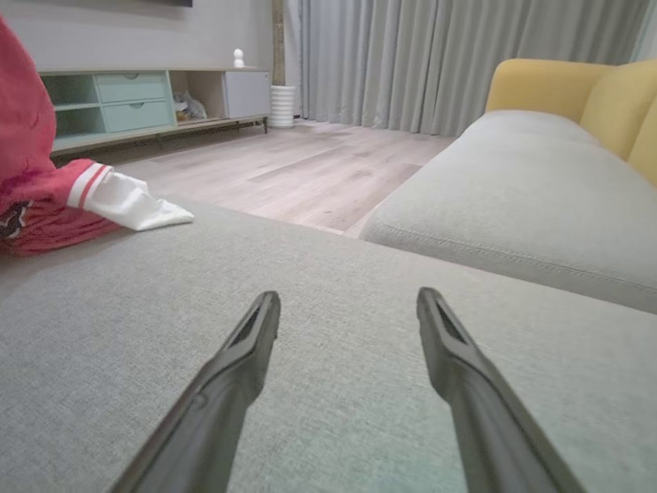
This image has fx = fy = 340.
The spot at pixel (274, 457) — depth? 14.4 centimetres
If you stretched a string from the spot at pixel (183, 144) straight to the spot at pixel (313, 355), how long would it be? 273.4 centimetres
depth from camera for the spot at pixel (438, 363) 8.5 centimetres
